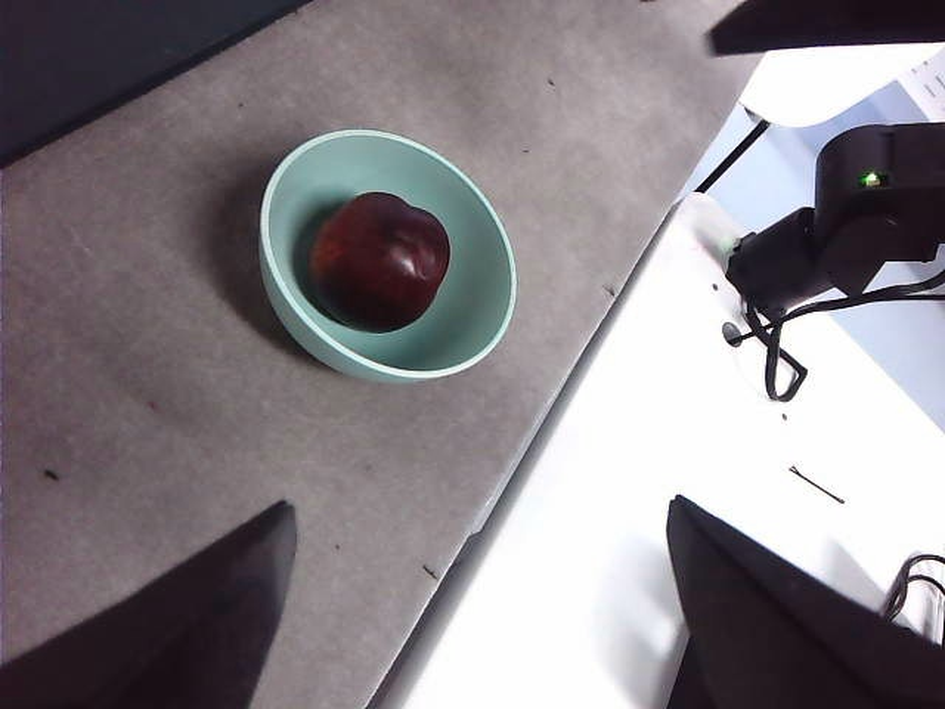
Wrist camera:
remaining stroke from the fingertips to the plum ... 18 centimetres
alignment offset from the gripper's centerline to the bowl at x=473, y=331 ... 1 centimetre to the left and 3 centimetres down
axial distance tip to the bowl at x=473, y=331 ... 20 centimetres
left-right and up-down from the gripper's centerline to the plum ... 5 centimetres to the left; 1 centimetre up
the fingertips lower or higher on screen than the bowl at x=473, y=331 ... lower
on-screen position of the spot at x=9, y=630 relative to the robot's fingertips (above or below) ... below
